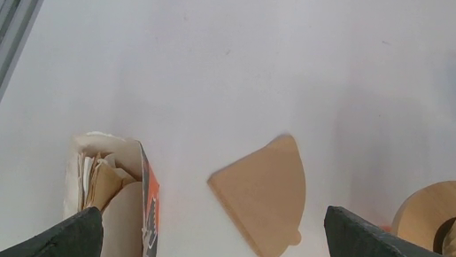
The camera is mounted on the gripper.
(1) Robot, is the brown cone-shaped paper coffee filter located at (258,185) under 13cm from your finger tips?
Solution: No.
